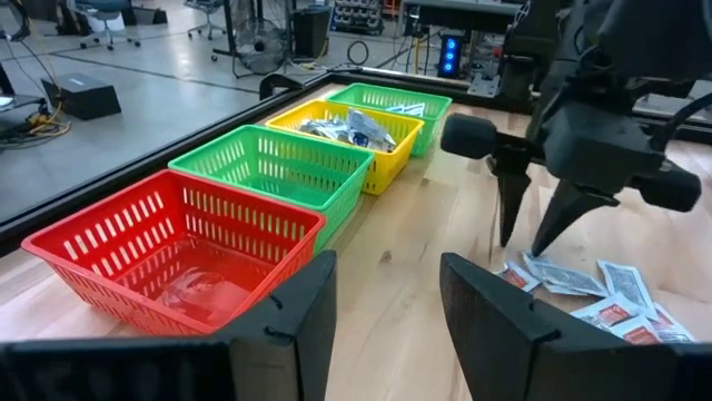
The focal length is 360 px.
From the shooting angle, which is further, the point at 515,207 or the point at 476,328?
the point at 515,207

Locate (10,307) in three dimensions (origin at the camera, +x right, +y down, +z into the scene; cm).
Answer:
(-25.0, 7.4, 25.6)

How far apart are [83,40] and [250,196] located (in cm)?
574.6

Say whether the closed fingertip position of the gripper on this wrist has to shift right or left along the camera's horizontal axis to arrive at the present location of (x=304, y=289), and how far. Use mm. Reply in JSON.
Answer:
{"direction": "left", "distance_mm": 22}

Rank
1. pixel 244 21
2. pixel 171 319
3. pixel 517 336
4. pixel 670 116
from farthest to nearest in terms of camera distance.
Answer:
pixel 244 21 > pixel 670 116 > pixel 171 319 > pixel 517 336

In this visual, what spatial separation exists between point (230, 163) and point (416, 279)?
0.237m

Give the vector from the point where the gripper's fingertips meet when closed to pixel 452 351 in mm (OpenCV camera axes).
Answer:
(54, 82, 138)

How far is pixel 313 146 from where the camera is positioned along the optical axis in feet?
1.285

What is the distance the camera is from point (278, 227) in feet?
0.943

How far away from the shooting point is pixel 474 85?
0.802 m

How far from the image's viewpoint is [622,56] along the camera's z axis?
0.184 metres

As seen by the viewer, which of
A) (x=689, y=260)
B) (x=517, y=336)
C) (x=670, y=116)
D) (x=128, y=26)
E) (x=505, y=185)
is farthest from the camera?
(x=128, y=26)

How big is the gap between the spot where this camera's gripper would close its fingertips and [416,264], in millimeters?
218

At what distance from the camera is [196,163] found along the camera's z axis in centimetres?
35.1

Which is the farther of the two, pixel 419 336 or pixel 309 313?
pixel 419 336

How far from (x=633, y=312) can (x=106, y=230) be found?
40.9cm

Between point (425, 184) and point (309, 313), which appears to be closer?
point (309, 313)

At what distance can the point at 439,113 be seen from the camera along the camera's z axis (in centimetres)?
50.0

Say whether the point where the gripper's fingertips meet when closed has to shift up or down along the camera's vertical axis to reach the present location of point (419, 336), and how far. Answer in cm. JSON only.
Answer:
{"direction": "down", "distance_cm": 7.6}

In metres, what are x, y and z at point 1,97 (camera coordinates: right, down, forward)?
(-2.463, -0.737, 2.460)

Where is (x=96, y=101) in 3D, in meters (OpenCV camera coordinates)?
(-1.936, -0.755, 2.621)

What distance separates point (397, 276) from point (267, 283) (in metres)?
0.128

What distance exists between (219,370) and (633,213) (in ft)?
1.670

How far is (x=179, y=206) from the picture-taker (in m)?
0.322

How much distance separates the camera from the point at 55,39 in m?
4.525

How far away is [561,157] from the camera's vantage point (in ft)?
0.696

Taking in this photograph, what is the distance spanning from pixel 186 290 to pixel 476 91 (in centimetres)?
69.1
